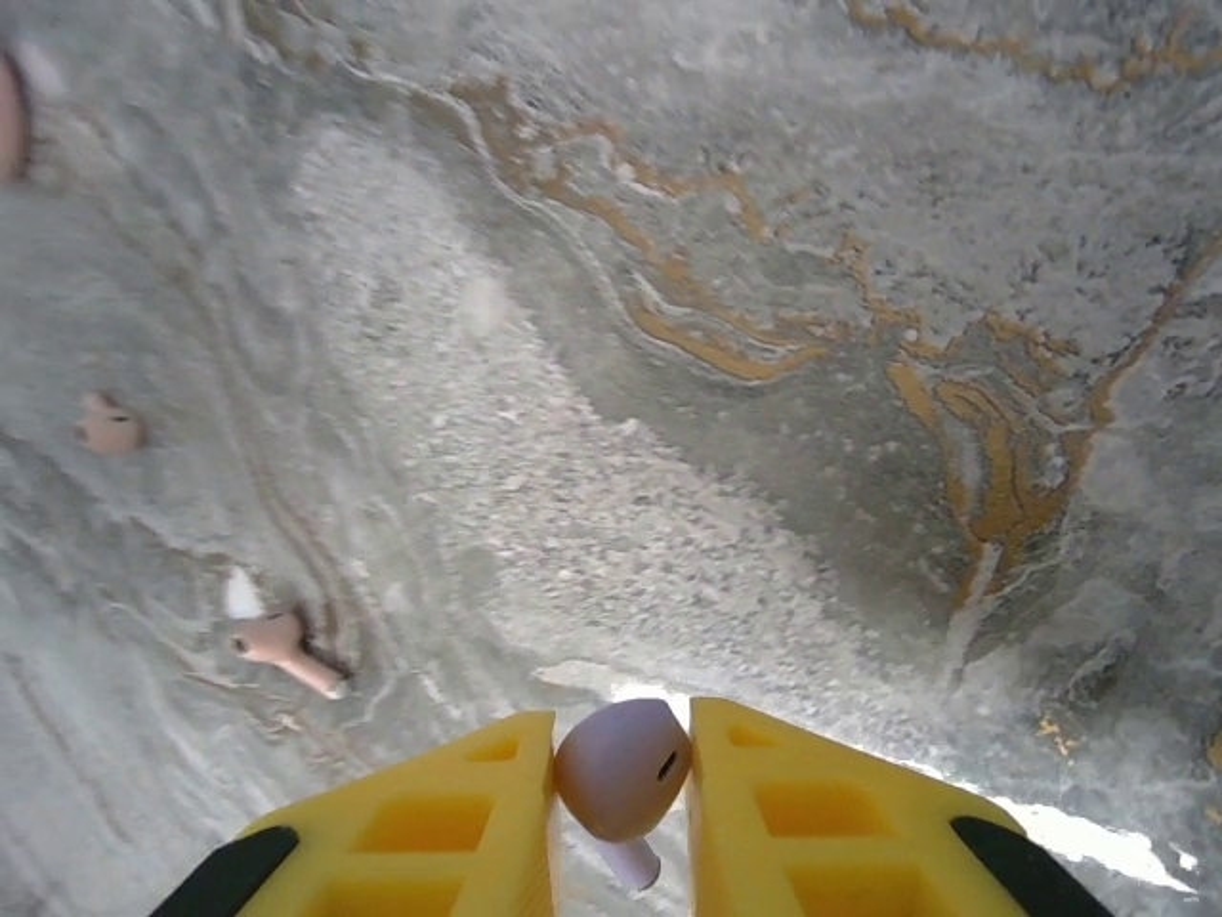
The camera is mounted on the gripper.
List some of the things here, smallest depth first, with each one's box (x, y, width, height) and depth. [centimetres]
- pink wireless earbud: [554, 699, 139, 191]; 8.1 cm
- pink wireless earbud: [229, 613, 119, 86]; 19.0 cm
- pink wireless earbud: [76, 392, 69, 65]; 22.1 cm

